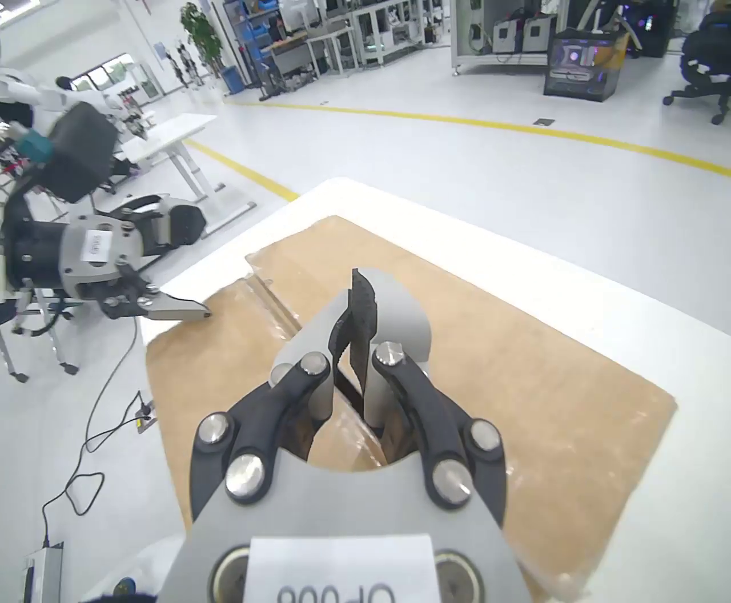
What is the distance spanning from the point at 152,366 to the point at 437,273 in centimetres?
26.1

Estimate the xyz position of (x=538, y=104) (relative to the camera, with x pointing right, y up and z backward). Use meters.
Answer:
(1.480, 1.509, -1.988)

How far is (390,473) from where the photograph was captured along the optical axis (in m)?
0.06

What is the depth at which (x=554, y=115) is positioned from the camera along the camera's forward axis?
1.83 m

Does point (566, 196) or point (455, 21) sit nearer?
point (566, 196)

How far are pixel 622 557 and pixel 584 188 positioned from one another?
5.547 ft

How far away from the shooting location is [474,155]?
1765mm

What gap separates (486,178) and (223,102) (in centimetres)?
546.6

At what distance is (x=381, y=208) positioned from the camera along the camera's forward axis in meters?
0.59

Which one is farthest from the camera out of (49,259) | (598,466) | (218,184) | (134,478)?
(218,184)

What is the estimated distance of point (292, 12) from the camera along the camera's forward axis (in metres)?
4.06

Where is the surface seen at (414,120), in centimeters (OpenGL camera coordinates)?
(56.5, 157.2, -236.6)

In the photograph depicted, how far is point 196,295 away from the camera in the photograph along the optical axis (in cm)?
56.7

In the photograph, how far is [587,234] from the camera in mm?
1139

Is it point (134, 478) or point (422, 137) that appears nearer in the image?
point (134, 478)

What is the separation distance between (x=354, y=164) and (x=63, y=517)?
249.2 cm

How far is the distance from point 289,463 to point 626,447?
159 millimetres

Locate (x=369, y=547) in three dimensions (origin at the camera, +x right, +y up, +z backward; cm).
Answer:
(0.4, -4.8, -5.1)

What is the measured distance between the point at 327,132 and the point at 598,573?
10.420 ft

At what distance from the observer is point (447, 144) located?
194.7cm

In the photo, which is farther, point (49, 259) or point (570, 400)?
point (49, 259)

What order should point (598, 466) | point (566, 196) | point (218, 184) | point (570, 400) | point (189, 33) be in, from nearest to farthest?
1. point (598, 466)
2. point (570, 400)
3. point (566, 196)
4. point (218, 184)
5. point (189, 33)

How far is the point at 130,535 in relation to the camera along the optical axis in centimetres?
85.0
